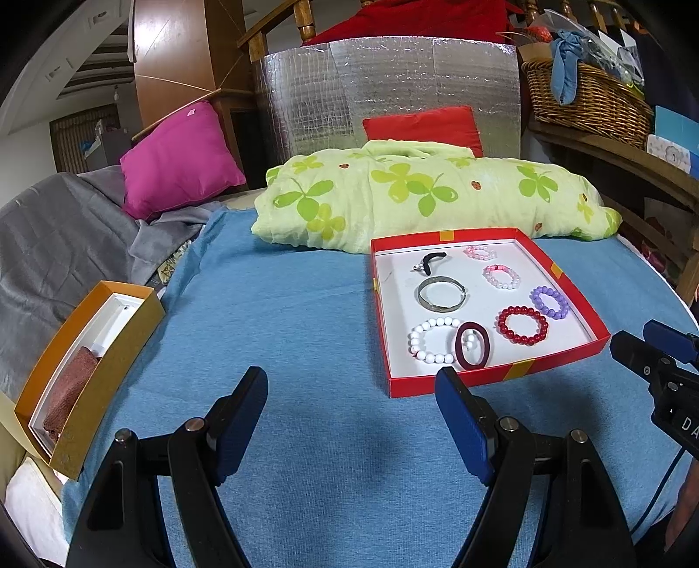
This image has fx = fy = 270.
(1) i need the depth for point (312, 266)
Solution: 44.4 centimetres.
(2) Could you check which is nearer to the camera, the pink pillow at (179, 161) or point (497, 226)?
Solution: Point (497, 226).
